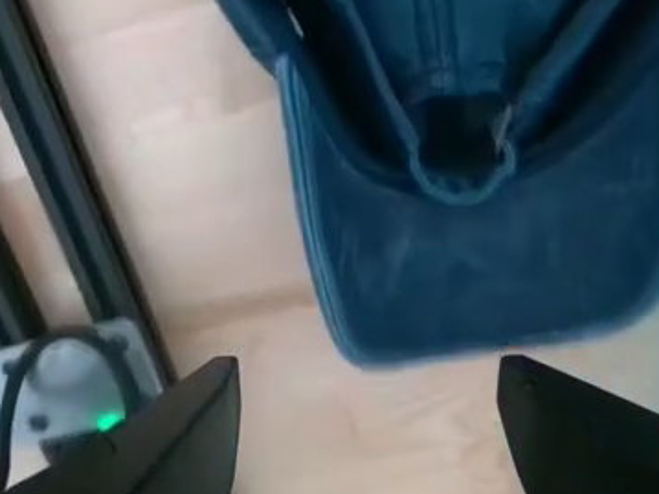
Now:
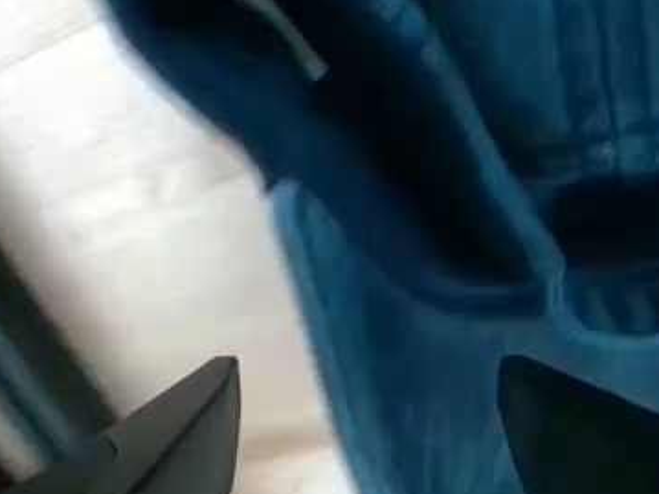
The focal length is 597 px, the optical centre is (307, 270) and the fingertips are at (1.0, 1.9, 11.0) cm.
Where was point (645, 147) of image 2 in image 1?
[455, 80]
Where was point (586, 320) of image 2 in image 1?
[433, 182]
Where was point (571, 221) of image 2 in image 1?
[425, 122]
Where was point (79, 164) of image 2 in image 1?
[145, 93]
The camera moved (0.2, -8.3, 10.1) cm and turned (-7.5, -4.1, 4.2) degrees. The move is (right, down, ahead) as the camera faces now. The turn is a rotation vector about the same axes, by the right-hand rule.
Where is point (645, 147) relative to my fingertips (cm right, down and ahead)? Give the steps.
Match in image 1: (455, 80)
Lens distortion: small
Without the rotation = (455, 80) rotated by (7.5, 4.1, -4.2) degrees = (492, -28)
Disparity in y = -28 - 147 = -175 px
Pixels from centre = -28 - 270 = -298 px
Depth = (focal length * move down - pixels from centre * move ahead) / disparity = (597 * (-8.3) - (-298) * 10.1) / (-175) = (-4955.1 - (-3009.8)) / (-175) = -1945.3 / (-175) = 11.1 cm
Right of the camera = (x - centre x) * depth / focal length = (645 - 307) * 11.1 / 597 = 6.3 cm
Down from the camera = (y - centre y) * depth / focal length = (147 - 270) * 11.1 / 597 = -2.3 cm
From the fingertips = (right, down, depth) - fingertips = (6.3, -2.3, 11.1) - (1.0, 1.9, 11.0) = (5.3, -4.2, 0.1) cm
Between the fingers? no
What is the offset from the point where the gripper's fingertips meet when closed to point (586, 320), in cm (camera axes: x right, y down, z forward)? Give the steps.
Match in image 1: (433, 182)
Lens distortion: small
Without the rotation = (433, 182) rotated by (7.5, 4.1, -4.2) degrees = (473, 87)
Disparity in y = 87 - 320 = -233 px
Pixels from centre = 87 - 270 = -183 px
Depth = (focal length * move down - pixels from centre * move ahead) / disparity = (597 * (-8.3) - (-183) * 10.1) / (-233) = (-4955.1 - (-1848.3)) / (-233) = -3106.8 / (-233) = 13.3 cm
Right of the camera = (x - centre x) * depth / focal length = (586 - 307) * 13.3 / 597 = 6.2 cm
Down from the camera = (y - centre y) * depth / focal length = (320 - 270) * 13.3 / 597 = 1.1 cm
From the fingertips = (right, down, depth) - fingertips = (6.2, 1.1, 13.3) - (1.0, 1.9, 11.0) = (5.2, -0.8, 2.3) cm
Between the fingers? no
